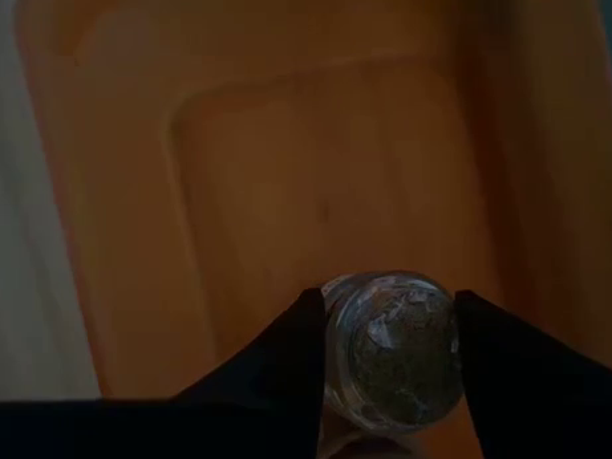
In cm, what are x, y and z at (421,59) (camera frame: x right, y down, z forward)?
(4.3, -6.4, 15.8)

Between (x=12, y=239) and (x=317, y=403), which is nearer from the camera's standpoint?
(x=317, y=403)

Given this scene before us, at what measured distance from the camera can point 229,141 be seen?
0.160 metres

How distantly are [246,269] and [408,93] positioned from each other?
89 mm

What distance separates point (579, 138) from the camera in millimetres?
111

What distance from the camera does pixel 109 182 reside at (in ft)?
0.520

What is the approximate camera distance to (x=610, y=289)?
11.1 cm

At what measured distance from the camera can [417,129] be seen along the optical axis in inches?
6.29

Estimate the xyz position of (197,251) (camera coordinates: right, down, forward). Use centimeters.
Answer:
(-3.8, 0.8, 15.8)

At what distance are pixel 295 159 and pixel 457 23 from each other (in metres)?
0.078

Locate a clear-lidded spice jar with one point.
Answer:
[389,340]

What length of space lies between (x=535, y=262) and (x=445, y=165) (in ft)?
0.158

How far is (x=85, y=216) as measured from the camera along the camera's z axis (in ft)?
0.519

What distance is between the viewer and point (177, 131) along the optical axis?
0.160 metres

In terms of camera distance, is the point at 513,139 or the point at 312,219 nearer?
the point at 513,139

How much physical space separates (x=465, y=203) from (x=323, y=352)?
0.095 m

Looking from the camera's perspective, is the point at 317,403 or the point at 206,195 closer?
the point at 317,403

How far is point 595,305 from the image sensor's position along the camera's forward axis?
0.117m
